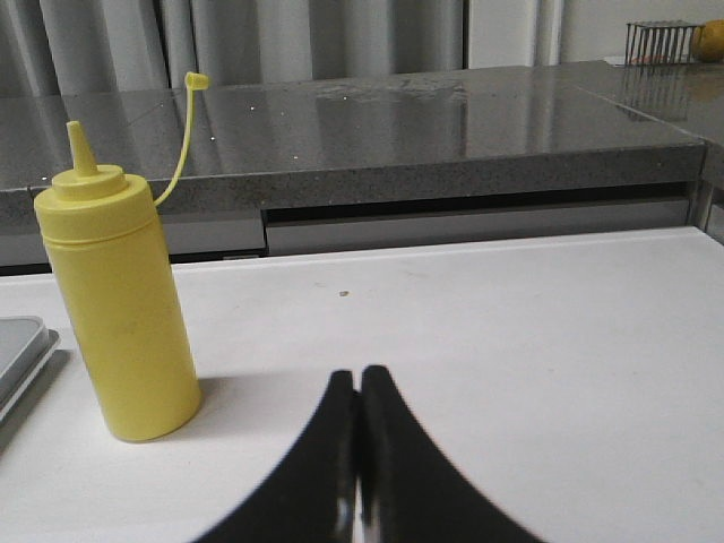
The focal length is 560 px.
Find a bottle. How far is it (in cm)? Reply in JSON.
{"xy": [104, 240], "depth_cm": 30.7}
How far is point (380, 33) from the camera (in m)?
1.117
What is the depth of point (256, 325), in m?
0.489
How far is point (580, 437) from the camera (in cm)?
34.8
